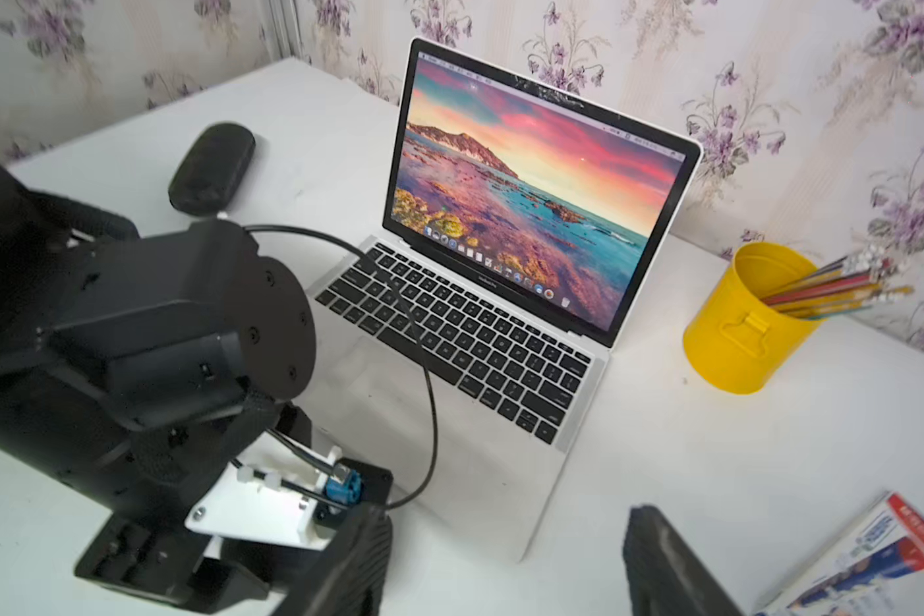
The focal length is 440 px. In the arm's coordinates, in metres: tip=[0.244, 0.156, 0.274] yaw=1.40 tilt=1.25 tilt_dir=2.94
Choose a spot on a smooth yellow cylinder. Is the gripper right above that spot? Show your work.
Smooth yellow cylinder: at (738, 337)
Spot straight below the gripper: below the picture
Gap right in the picture ≈ 0.237 m
Gap up in the picture ≈ 0.220 m
Picture right, in the arm's axes = (cos(yaw), sin(yaw)) = (cos(1.40), sin(1.40)) = (0.170, 0.985)
Picture up, in the arm's axes = (-sin(yaw), cos(yaw)) = (-0.985, 0.170)
Move = gap right * picture right + gap up * picture up = 0.237 * (0.170, 0.985) + 0.220 * (-0.985, 0.170) = (-0.176, 0.271) m
Goal = tip + move = (0.244, 0.156) + (-0.176, 0.271) = (0.068, 0.427) m
Distance to move = sqrt((-0.176)^2 + 0.271^2) = 0.323 m
Lined up (within 0.02 m)? 0.323 >= 0.02, so no
